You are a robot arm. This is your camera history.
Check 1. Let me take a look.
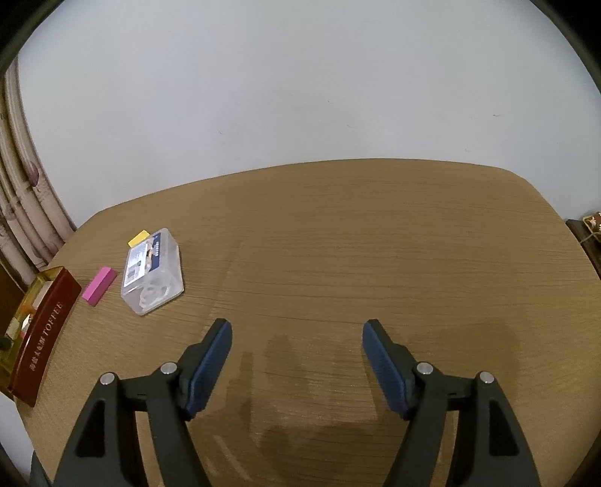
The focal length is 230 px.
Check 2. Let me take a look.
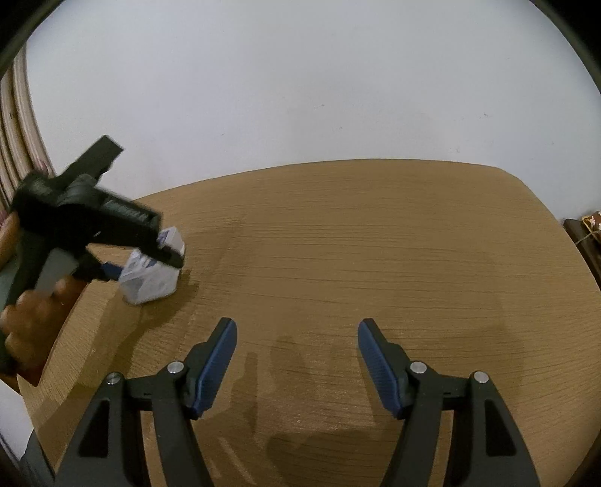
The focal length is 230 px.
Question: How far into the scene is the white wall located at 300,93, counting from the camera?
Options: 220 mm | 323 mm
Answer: 323 mm

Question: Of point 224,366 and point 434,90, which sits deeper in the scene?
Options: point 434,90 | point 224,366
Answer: point 434,90

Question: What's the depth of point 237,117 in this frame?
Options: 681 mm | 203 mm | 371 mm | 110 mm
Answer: 371 mm

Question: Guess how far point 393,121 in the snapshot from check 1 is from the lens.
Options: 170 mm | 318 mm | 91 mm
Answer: 318 mm

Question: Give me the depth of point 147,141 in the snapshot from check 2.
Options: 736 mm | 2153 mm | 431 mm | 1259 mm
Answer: 431 mm

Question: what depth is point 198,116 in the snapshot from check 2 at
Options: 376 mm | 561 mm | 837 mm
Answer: 376 mm

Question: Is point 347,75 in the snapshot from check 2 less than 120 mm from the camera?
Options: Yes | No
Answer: No

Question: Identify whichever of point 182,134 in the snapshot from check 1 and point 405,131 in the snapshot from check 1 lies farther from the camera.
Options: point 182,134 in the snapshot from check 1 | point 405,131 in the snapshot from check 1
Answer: point 182,134 in the snapshot from check 1

